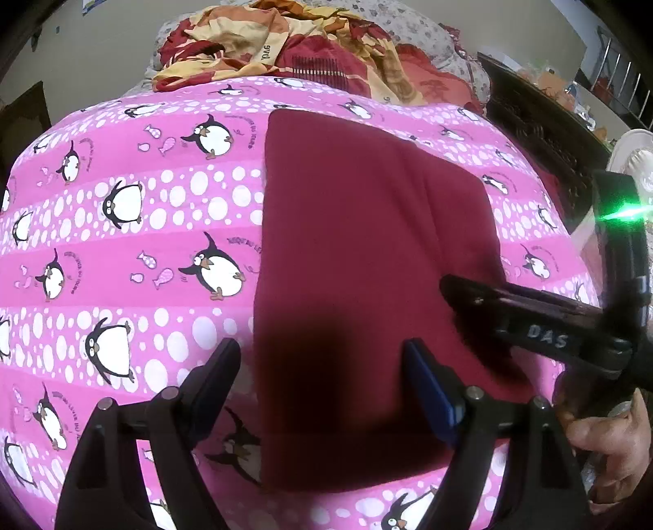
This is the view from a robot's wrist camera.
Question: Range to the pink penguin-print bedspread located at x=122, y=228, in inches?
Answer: 7.2 in

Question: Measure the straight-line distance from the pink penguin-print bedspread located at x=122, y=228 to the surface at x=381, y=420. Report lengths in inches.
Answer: 10.3 in

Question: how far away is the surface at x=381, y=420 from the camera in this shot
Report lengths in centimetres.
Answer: 10.3 cm

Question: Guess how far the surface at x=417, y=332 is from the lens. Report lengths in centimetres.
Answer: 12.7 cm

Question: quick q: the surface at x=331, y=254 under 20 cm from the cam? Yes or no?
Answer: Yes

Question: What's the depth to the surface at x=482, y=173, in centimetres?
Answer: 31.0 cm

